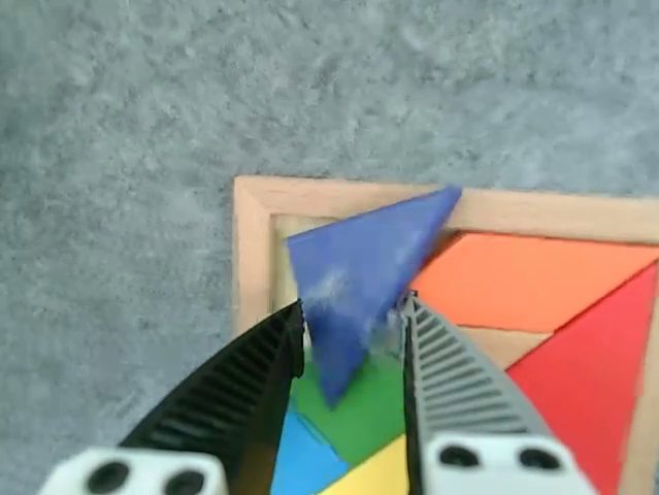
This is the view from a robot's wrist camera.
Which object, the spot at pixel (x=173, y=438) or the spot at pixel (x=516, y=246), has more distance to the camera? The spot at pixel (x=516, y=246)
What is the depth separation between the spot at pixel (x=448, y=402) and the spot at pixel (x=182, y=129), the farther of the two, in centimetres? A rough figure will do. Approx. 4 centimetres
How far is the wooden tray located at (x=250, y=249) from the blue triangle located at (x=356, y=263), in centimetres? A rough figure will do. Approx. 3 centimetres
